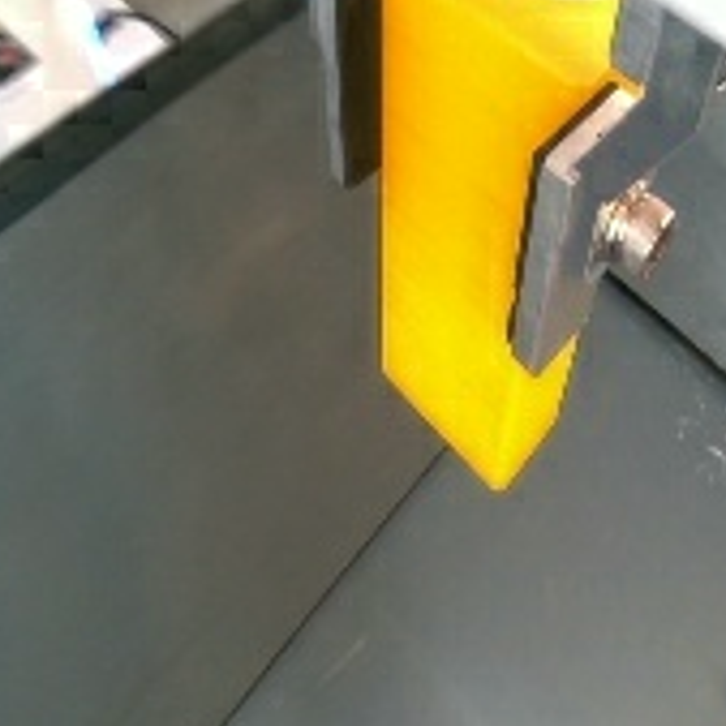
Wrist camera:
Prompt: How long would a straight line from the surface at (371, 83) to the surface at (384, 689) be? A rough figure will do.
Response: It's about 28 cm.

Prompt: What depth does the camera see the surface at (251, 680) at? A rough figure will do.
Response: Close to 36 cm.

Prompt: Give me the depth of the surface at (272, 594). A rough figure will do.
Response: About 36 cm.

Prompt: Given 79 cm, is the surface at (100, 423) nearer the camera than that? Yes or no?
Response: yes

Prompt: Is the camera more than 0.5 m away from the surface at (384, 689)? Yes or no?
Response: no

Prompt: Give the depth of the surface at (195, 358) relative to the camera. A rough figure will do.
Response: That's 34 cm.

